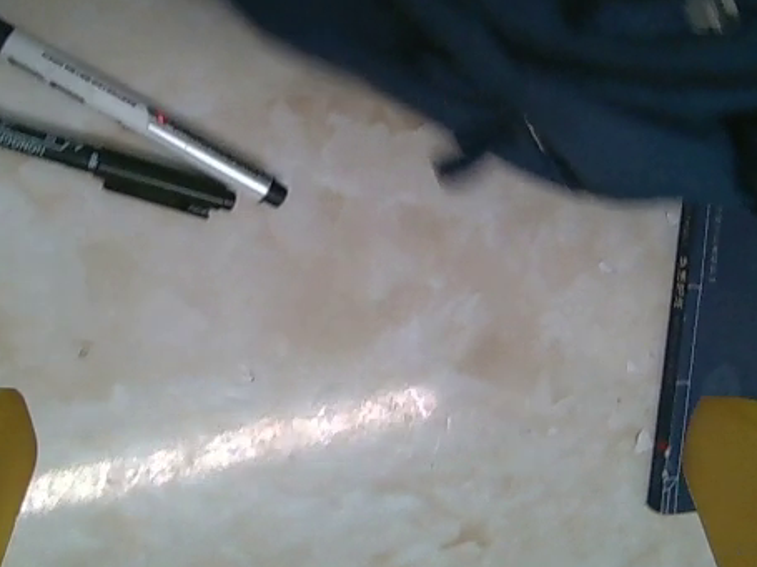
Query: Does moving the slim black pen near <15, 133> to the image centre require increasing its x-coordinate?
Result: yes
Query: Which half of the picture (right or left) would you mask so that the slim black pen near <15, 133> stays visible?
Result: right
